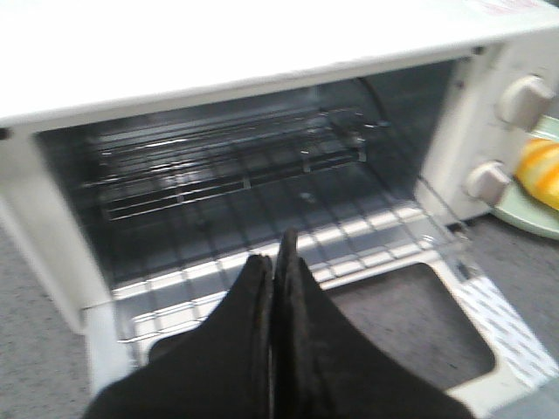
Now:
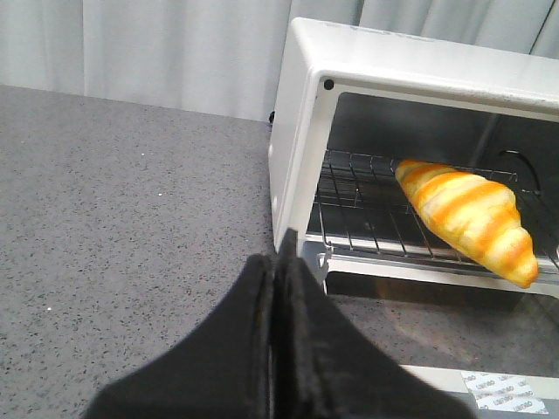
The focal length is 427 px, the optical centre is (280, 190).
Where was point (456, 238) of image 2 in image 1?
hidden
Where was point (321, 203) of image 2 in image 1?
[136, 214]
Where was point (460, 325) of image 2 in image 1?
hidden
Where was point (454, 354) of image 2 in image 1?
hidden
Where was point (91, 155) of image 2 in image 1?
out of view
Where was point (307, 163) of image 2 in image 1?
[46, 236]
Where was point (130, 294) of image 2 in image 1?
out of view
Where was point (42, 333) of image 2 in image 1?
out of view
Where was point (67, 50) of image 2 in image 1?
out of view
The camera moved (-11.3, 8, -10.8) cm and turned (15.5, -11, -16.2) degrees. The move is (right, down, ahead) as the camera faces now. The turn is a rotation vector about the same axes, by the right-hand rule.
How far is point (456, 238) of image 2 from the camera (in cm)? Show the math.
Same point in image 1: hidden, so can't triangulate
Depth: about 35.0 cm
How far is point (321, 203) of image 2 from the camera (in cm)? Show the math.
Same point in image 1: (136, 214)
Lens distortion: small
With the camera's turn undone = (136, 214) rotated by (-15.5, 11, 16.2) degrees = (201, 299)
Shift in x = 201 - 321 = -120 px
Pixels from centre = 201 - 280 = -79 px
Depth = (focal length * move right - pixels from centre * move ahead) / shift = (427 * (-11.3) - (-79) * (-10.8)) / (-120) = (-4825.1 - 853.2) / (-120) = -5678.3 / (-120) = 47.3 cm
